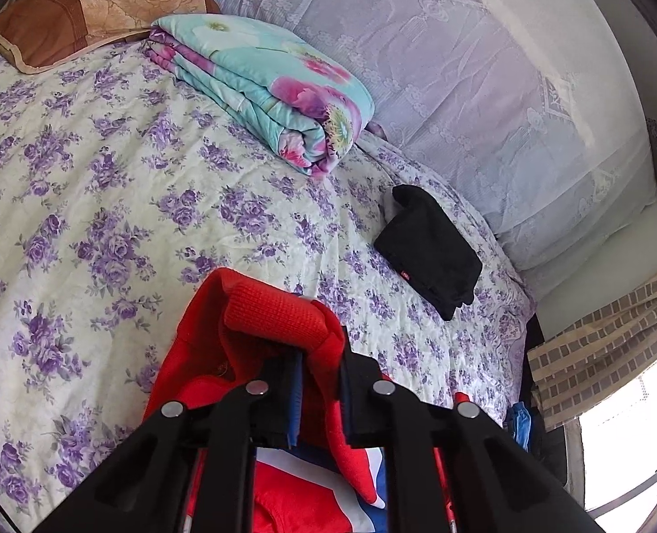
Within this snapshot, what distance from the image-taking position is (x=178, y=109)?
0.29 meters

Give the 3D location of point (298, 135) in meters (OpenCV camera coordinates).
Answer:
(-0.044, -0.202, 0.386)

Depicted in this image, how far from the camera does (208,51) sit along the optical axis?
309 millimetres

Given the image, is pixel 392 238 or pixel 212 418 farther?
pixel 392 238

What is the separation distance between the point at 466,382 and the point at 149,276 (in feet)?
1.96

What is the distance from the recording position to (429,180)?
72.2 centimetres

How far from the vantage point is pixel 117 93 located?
22.0 centimetres

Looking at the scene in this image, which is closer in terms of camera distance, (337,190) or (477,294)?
(337,190)

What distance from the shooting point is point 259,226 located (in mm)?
295

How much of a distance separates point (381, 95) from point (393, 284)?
21.26 inches

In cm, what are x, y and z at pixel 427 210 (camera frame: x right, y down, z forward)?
(18.8, -10.5, 48.9)

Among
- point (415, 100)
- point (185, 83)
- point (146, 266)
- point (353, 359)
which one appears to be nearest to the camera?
point (353, 359)

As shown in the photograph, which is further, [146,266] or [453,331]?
[453,331]

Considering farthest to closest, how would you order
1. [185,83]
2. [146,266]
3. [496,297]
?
[496,297] > [185,83] > [146,266]

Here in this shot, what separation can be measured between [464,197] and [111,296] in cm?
87.8

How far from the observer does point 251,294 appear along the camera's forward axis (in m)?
0.10

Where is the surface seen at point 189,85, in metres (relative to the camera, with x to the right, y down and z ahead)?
(-0.227, -0.302, 0.337)

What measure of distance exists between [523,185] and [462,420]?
897mm

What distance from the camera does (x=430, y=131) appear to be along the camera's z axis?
2.279 ft

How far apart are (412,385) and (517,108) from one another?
803 millimetres

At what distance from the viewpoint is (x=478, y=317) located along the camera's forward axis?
74.9cm

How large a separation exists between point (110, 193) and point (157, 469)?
0.24m

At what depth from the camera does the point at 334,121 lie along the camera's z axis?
0.37 metres
